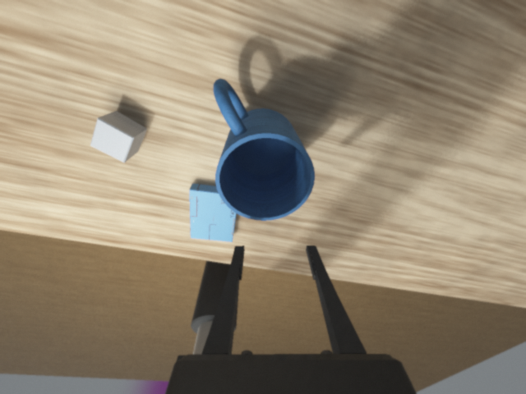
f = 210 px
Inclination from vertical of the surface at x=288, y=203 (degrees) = 0
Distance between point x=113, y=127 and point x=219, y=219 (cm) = 14.3
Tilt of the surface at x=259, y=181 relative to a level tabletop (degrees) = 90
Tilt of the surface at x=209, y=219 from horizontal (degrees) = 0
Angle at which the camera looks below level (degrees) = 56
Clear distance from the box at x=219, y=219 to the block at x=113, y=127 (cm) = 6.5
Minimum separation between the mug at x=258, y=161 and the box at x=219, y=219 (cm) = 2.5
